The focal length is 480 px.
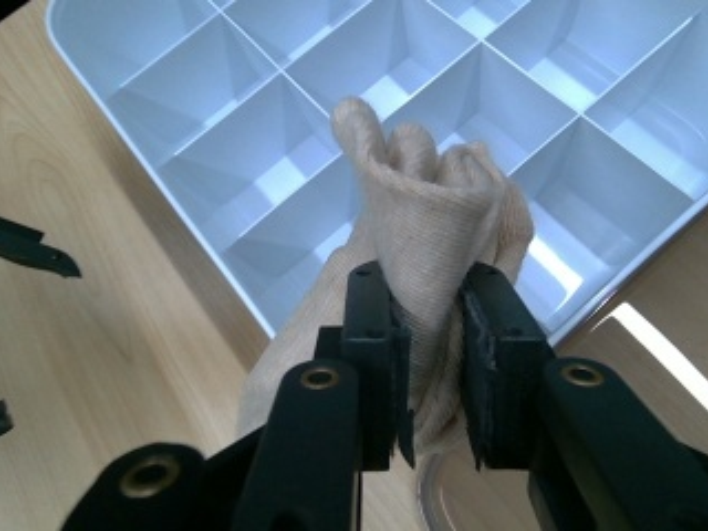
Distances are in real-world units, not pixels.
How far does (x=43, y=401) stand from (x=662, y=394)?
0.328 m

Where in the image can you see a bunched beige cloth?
[423, 222]

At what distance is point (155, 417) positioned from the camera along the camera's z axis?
0.873ft

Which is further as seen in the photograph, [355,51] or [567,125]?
[355,51]

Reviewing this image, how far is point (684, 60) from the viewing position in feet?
0.737

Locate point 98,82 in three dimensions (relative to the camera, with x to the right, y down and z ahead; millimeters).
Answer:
(-136, -97, 263)

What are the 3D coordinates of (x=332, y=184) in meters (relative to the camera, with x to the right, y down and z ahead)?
(-0.010, -0.039, 0.236)

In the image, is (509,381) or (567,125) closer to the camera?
(509,381)

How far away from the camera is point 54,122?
14.07 inches

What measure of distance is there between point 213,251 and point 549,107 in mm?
162

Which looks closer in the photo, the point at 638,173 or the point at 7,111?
the point at 638,173

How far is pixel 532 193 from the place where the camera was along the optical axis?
242mm

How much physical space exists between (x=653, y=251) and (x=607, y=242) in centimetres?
8.1

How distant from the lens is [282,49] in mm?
317

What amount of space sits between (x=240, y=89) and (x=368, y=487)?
253 millimetres

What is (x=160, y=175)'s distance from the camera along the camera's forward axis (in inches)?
8.57

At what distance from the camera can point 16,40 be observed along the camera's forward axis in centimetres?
39.6

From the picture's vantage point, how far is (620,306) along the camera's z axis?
0.226m
